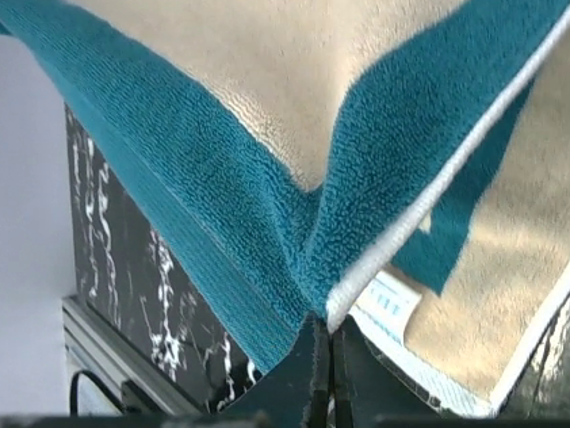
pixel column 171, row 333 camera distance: 50.5cm.
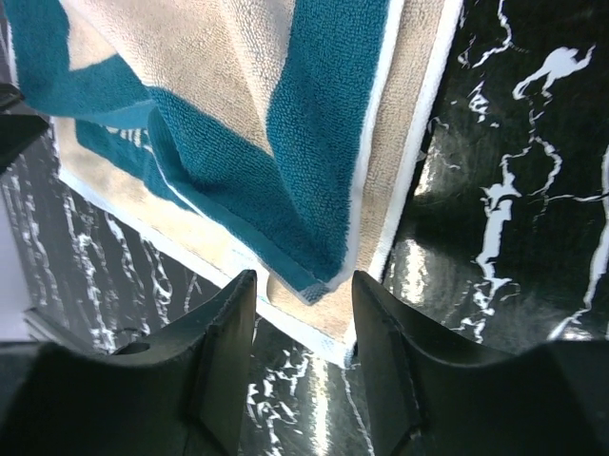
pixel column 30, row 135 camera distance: 30.1cm.
